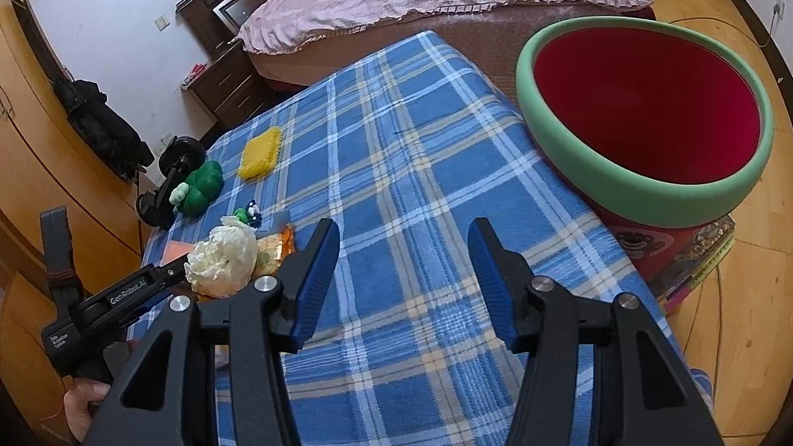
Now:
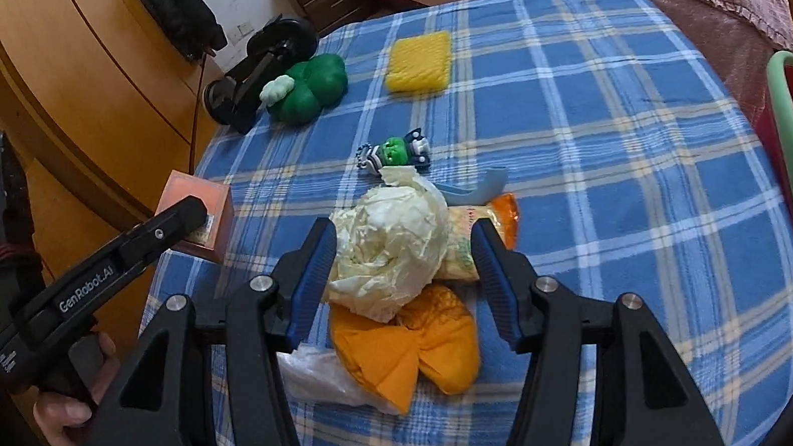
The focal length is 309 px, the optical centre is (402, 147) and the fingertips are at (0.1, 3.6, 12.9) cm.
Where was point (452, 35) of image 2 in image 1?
[283, 127]
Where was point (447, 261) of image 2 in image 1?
[262, 265]
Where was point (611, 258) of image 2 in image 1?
[354, 249]
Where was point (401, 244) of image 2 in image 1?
[231, 251]
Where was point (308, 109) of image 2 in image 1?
[199, 204]
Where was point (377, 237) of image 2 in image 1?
[218, 247]
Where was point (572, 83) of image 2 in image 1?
[349, 139]
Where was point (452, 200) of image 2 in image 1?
[261, 235]
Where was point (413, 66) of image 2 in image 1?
[253, 159]
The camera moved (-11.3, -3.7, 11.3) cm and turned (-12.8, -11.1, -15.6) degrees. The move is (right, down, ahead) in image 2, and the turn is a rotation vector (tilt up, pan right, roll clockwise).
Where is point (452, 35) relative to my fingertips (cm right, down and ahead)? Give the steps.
Match in image 1: (283, 127)
Lens distortion: too large to triangulate
Depth ≈ 30.4 cm
Right of the camera ≈ 5.3 cm
Down from the camera ≈ -11.7 cm
From the fingertips = (right, down, depth) - fingertips = (5.3, -11.7, 30.4) - (0.1, 3.6, 12.9) = (5.2, -15.3, 17.5) cm
Between the fingers? no
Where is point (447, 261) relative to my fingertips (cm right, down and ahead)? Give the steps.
Match in image 1: (262, 265)
Lens distortion: too large to triangulate
Depth ≈ 13.8 cm
Right of the camera ≈ 2.2 cm
Down from the camera ≈ 5.4 cm
From the fingertips = (right, down, depth) - fingertips = (2.2, 5.4, 13.8) - (0.1, 3.6, 12.9) = (2.1, 1.8, 0.9) cm
Between the fingers? no
